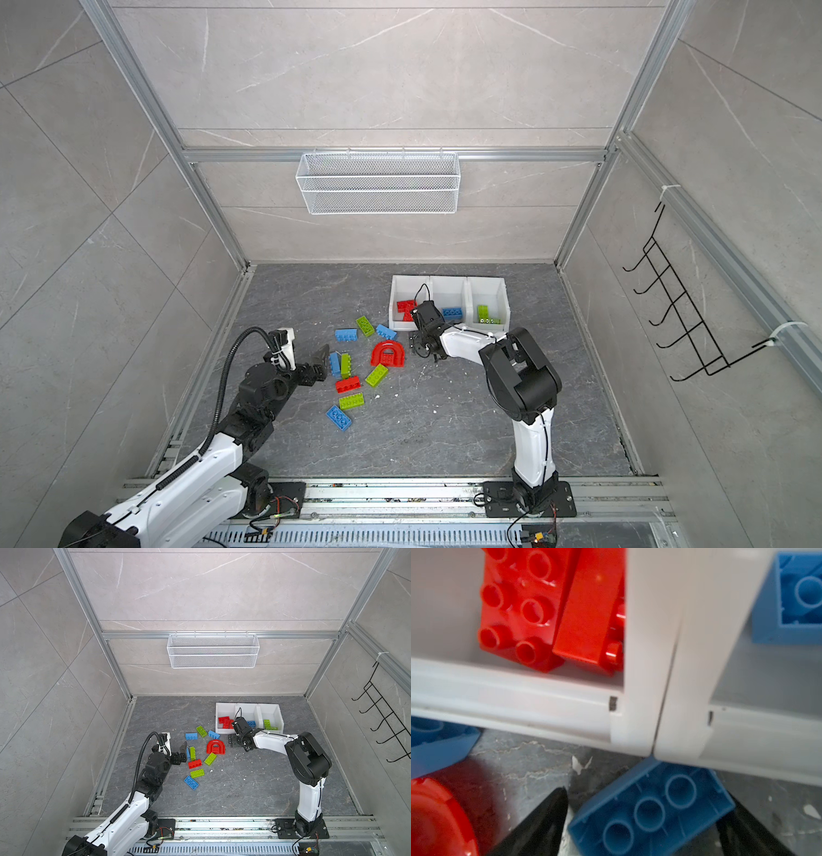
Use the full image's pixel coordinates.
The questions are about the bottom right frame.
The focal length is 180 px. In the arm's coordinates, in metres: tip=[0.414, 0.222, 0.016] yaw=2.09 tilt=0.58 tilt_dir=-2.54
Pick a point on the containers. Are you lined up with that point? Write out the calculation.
Containers: at (533, 698)
Where the gripper would land: (640, 796)
Gap right in the picture ≈ -0.034 m
Gap up in the picture ≈ 0.045 m
Picture right, in the arm's axes = (cos(yaw), sin(yaw)) = (cos(2.09), sin(2.09)) = (-0.496, 0.868)
Picture up, in the arm's axes = (-sin(yaw), cos(yaw)) = (-0.868, -0.496)
Move = gap right × picture right + gap up × picture up = -0.034 × (-0.496, 0.868) + 0.045 × (-0.868, -0.496) = (-0.022, -0.052) m
Target = tip + move = (0.414, 0.222) + (-0.022, -0.052) = (0.392, 0.170) m
Distance to move = √((-0.022)² + (-0.052)²) = 0.056 m
Lined up (within 0.02 m)? 0.056 ≥ 0.02, so no
